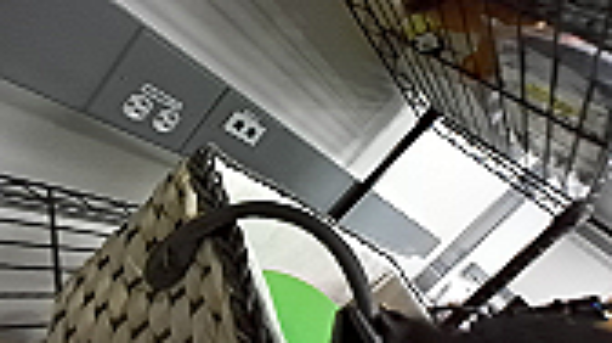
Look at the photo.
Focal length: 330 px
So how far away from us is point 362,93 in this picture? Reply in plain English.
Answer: Measured from the camera, point 362,93 is 68.2 centimetres away.
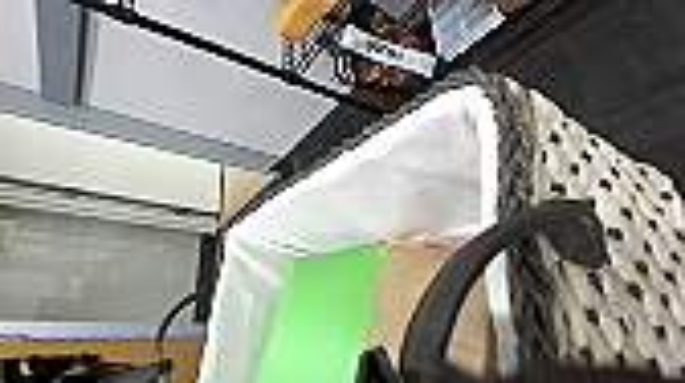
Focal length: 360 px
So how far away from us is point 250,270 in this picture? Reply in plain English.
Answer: Measured from the camera, point 250,270 is 45.3 centimetres away.
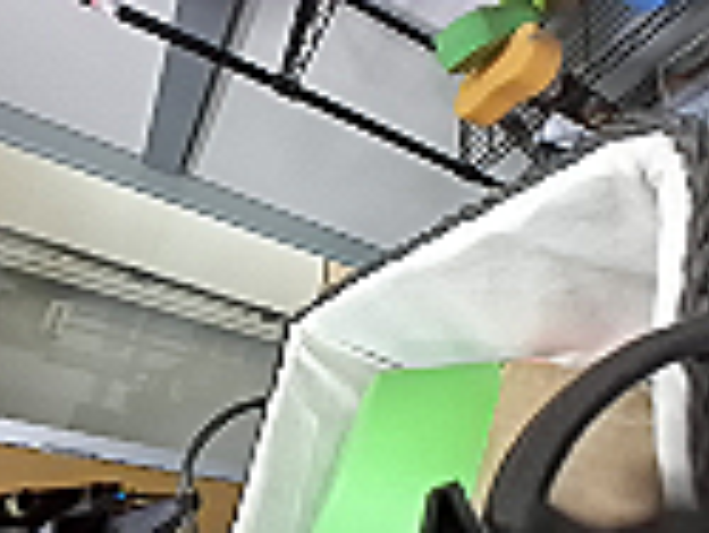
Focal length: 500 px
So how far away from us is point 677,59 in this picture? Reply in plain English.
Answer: Measured from the camera, point 677,59 is 102.1 centimetres away.
